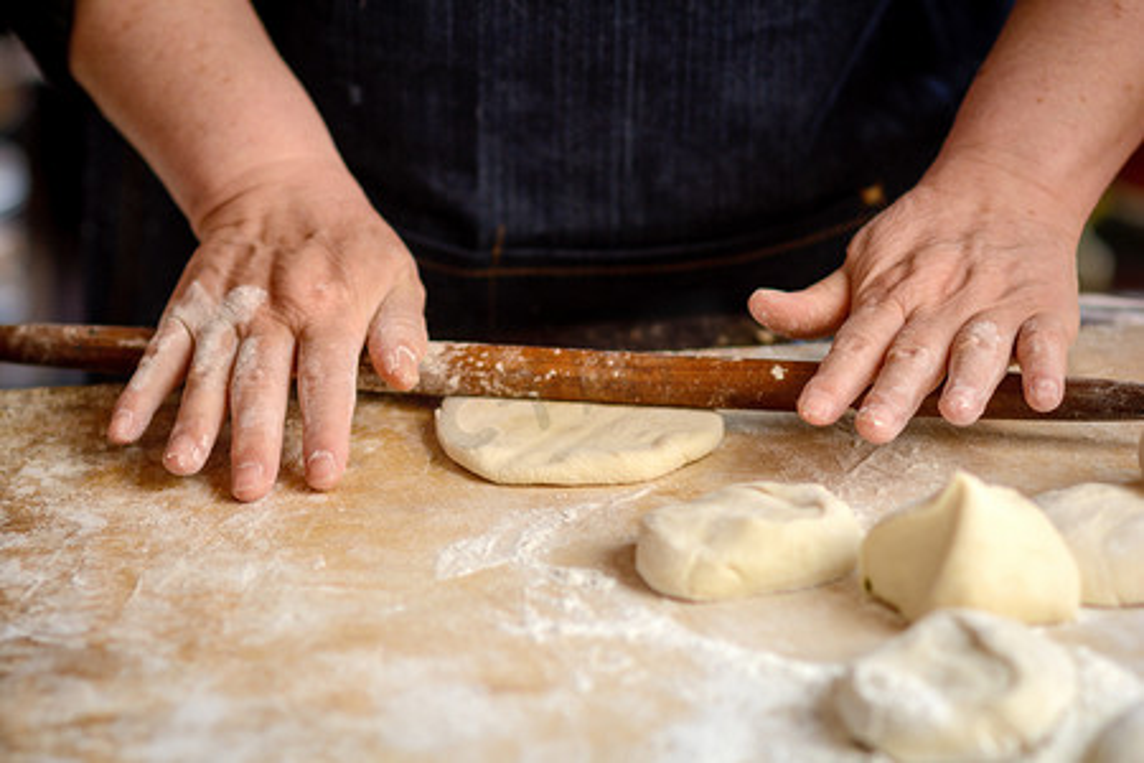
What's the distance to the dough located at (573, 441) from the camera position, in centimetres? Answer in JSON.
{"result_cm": 68.1}
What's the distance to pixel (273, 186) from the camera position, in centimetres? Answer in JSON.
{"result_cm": 76.3}
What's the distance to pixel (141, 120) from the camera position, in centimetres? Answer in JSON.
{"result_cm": 79.0}
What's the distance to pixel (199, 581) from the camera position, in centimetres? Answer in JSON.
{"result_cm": 59.0}
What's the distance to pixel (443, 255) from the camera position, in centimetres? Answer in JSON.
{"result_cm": 84.6}
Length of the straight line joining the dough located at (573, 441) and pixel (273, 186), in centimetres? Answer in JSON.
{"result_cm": 21.3}
